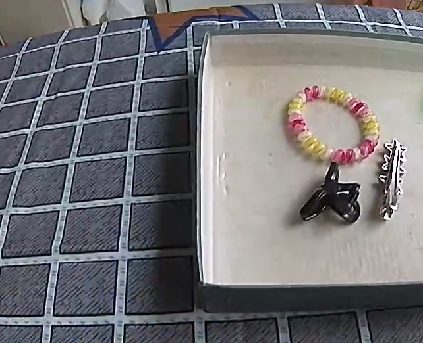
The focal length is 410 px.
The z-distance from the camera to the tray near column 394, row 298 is 18.2 centimetres.
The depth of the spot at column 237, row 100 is 30.1 centimetres.
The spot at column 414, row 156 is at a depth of 25.6 centimetres.
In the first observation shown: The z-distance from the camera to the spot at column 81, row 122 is 30.4 centimetres.
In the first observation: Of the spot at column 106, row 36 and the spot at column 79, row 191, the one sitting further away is the spot at column 106, row 36.
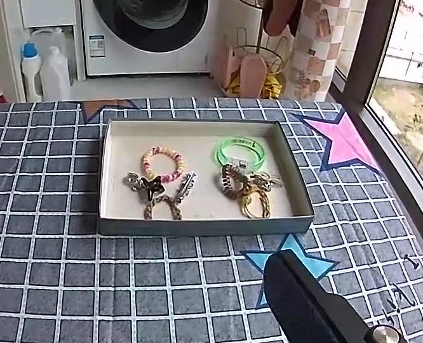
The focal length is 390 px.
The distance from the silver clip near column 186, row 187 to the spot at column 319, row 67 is 96.6 centimetres.
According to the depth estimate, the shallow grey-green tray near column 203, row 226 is 50.4 centimetres from the camera.
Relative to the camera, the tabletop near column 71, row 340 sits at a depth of 38.6 centimetres.
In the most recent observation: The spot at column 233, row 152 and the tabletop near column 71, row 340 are 38.4 centimetres apart.
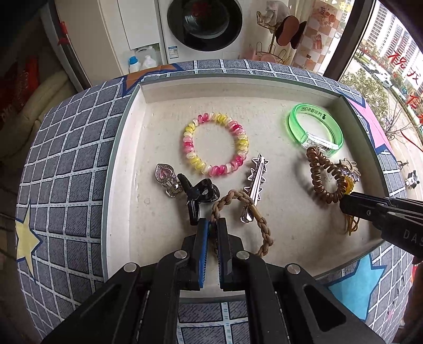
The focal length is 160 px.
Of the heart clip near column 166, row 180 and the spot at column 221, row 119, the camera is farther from the spot at column 221, row 119.
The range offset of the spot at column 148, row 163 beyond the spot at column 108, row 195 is 4.3 centimetres.
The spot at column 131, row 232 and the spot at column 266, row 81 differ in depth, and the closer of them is the spot at column 131, row 232.
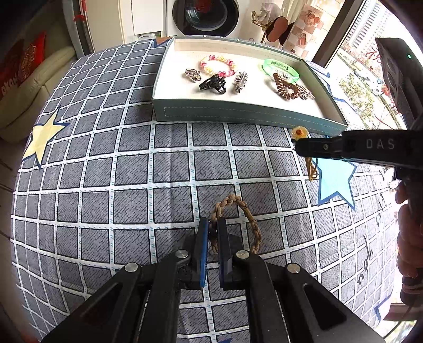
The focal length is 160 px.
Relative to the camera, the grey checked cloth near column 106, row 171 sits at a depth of 15.0 centimetres.
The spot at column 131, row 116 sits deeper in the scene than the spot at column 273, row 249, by 3.5 centimetres.
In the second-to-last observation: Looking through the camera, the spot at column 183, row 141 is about 15.0 centimetres away.
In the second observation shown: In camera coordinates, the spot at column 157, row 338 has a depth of 40.8 centimetres.
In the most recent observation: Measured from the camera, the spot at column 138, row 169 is 15.6 centimetres away.
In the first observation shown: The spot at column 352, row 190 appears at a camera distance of 22.3 centimetres.
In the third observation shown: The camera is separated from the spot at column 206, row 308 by 10.6 centimetres.
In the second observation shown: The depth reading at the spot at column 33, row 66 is 144.0 centimetres.
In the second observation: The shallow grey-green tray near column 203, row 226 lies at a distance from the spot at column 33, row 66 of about 127.6 centimetres.
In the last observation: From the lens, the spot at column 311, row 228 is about 15.7 centimetres away.
